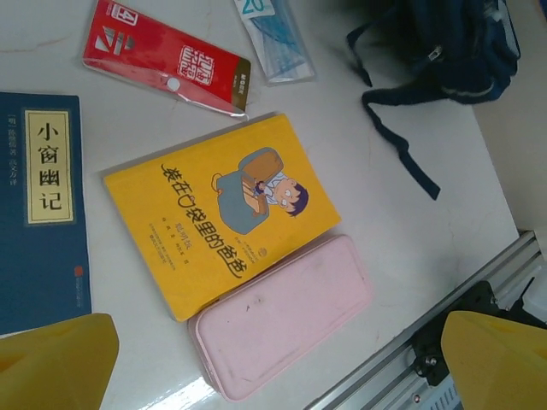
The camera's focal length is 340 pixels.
The width of the yellow picture book at (x=215, y=209) is 14 cm.
The distance from the camera to the dark navy backpack at (x=462, y=43) is 40 cm.
For the pink case at (x=257, y=330), the width is 9 cm.
Between the yellow picture book at (x=215, y=209) and the navy booklet at (x=44, y=264), the one that lies farther from the camera is the yellow picture book.
